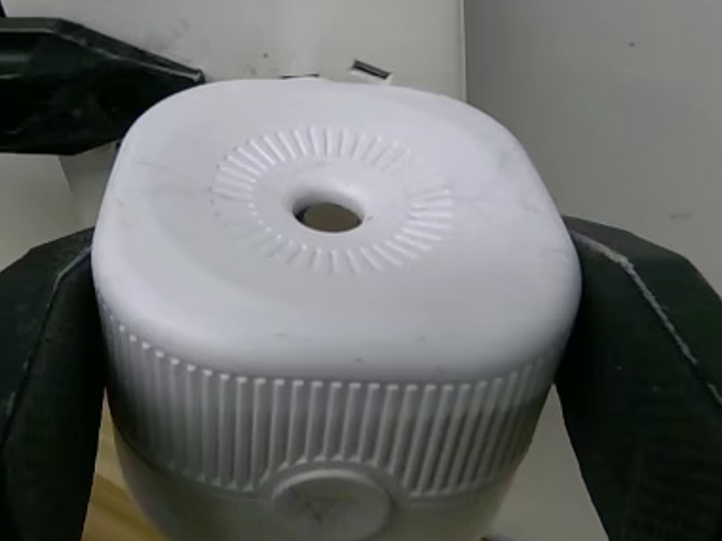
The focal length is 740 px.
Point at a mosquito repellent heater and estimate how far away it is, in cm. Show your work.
Position in the image: (337, 281)
Edges: (101, 324), (568, 335)
Size in the image = sqrt((568 - 101)^2 + (335 - 324)^2) = 467 px
Real size ≈ 4.9 cm
Distance = focal length * real size / size in the image = 740 * 4.9 / 467 = 7.8 cm
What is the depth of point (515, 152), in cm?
10.1
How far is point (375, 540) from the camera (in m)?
0.08
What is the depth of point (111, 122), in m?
0.14
